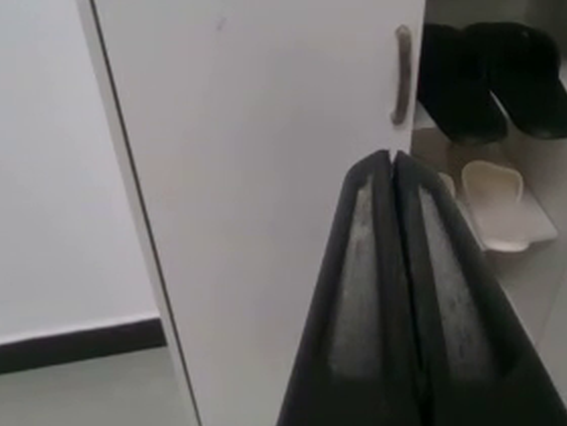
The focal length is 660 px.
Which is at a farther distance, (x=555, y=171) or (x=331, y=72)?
(x=555, y=171)

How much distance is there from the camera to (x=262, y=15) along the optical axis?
550 mm

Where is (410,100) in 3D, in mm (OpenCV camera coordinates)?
(123, -109, 633)

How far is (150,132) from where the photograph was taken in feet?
1.992

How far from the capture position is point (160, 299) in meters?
0.752

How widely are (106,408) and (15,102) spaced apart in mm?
590

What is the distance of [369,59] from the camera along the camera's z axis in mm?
596

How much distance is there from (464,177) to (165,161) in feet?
1.708

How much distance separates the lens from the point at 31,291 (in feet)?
3.840

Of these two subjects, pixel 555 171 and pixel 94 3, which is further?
pixel 555 171

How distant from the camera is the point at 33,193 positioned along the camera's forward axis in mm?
1031

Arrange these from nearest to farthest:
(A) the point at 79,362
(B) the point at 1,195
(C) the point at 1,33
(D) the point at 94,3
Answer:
1. (D) the point at 94,3
2. (C) the point at 1,33
3. (B) the point at 1,195
4. (A) the point at 79,362

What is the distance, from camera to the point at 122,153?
0.610 m

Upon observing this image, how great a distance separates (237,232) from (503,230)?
0.427 m

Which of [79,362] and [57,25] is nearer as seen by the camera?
[57,25]

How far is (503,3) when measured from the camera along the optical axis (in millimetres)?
948

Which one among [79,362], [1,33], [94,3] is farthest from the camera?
[79,362]

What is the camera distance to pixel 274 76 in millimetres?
591

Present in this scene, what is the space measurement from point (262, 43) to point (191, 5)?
0.068 m

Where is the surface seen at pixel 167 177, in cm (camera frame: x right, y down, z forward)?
(-10.9, -3.4, 64.5)

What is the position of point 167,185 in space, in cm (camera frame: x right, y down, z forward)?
(-11.1, -2.7, 65.3)

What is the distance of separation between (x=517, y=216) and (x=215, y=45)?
589 millimetres

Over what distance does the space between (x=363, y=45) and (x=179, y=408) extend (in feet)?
2.797
